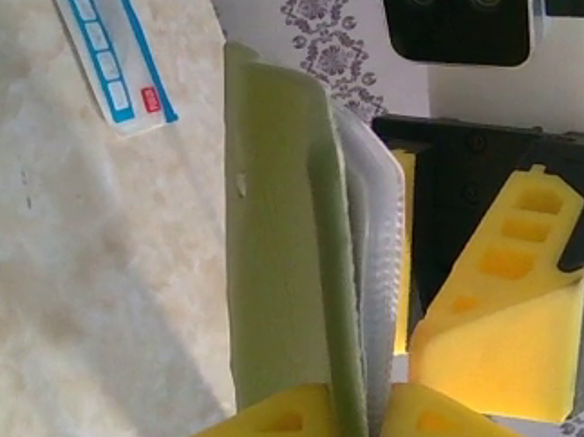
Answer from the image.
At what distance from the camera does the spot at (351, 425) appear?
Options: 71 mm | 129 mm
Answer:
71 mm
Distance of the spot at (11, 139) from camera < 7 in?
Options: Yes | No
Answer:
No
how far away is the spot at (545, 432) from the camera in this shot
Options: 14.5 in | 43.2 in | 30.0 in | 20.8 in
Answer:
30.0 in
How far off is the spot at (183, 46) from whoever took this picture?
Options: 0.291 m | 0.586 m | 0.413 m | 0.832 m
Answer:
0.586 m
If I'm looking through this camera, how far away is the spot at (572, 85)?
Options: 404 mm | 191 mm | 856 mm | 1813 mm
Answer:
191 mm
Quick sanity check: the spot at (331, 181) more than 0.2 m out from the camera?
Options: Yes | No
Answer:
No
